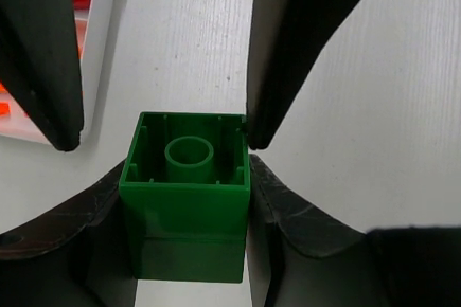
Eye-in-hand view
1. How long does the green brick near (185, 178) measure from end to end in cm?
5.0
2. How far should the jaws open to grab the green brick near (185, 178) in cm?
3.3
